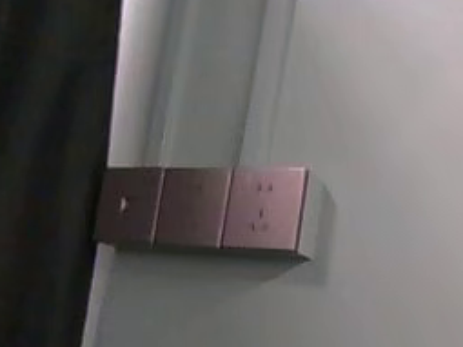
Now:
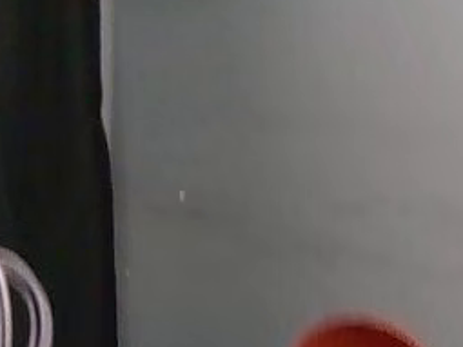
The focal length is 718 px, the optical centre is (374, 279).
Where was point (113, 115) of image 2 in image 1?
out of view
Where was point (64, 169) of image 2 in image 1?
out of view
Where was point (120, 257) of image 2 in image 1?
out of view
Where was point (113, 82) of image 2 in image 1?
out of view
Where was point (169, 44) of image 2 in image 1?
out of view
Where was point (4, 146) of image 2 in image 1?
out of view
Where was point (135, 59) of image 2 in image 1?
out of view
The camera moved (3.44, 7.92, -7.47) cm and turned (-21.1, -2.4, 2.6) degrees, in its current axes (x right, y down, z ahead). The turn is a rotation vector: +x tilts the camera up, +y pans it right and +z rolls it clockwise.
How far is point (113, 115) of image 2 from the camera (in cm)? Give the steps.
Match in image 1: out of view, so can't triangulate
Depth by eye ≈ 90.8 cm
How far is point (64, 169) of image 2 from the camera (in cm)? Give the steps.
Match in image 1: out of view, so can't triangulate
Depth by eye ≈ 87.7 cm
